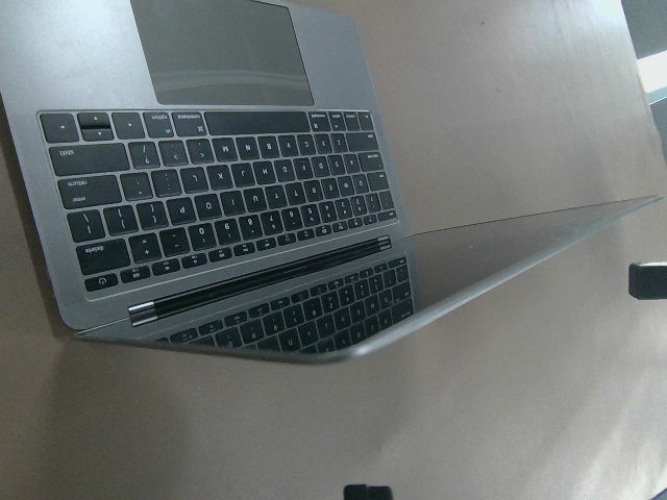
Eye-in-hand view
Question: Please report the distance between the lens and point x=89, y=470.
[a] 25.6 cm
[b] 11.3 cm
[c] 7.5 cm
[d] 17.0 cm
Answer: [a]

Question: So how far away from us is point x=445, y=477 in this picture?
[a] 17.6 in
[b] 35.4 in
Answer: [a]

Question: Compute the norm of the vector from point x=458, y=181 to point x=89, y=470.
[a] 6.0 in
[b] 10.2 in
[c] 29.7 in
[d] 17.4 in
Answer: [d]

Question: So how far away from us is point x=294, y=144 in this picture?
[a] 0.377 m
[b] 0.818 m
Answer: [a]

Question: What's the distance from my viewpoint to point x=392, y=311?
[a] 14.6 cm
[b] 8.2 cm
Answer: [a]

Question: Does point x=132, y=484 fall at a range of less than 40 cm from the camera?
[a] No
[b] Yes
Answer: [b]

